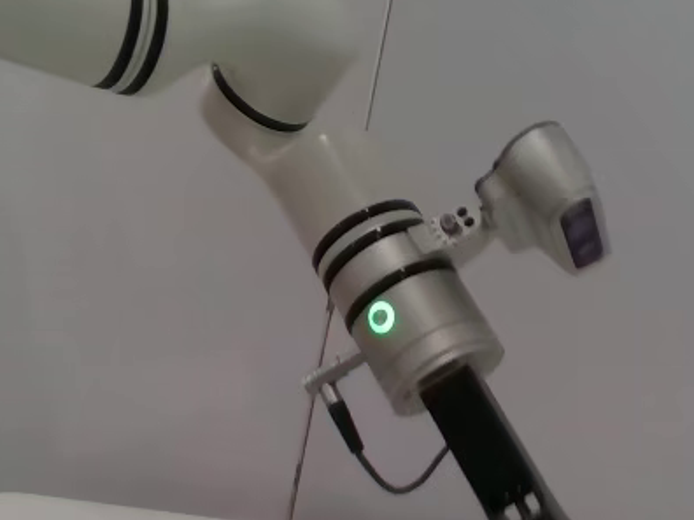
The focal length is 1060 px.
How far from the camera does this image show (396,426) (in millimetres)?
750

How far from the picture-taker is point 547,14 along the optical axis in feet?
2.365

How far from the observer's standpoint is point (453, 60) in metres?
0.720

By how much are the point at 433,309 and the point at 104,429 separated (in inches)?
14.10

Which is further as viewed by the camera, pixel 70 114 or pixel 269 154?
pixel 70 114

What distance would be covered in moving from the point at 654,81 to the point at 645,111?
0.021 m

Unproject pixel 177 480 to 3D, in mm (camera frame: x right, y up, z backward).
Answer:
(-117, -154, -741)

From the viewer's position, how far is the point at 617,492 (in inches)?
29.95

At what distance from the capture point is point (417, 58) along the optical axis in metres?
0.719

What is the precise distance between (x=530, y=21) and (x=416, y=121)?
10.2cm

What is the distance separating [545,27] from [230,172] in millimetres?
236

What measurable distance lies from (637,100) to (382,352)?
36.5 centimetres

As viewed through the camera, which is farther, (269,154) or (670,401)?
(670,401)

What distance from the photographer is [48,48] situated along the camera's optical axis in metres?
0.403

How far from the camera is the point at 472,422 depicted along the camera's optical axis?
440 millimetres

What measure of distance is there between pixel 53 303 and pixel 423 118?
0.278 metres

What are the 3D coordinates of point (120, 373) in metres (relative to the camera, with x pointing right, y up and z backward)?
(-0.154, -0.078, -0.729)

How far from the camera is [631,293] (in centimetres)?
74.7

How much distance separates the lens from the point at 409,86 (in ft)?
2.363

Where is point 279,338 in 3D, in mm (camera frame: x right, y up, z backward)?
(-47, -55, -736)
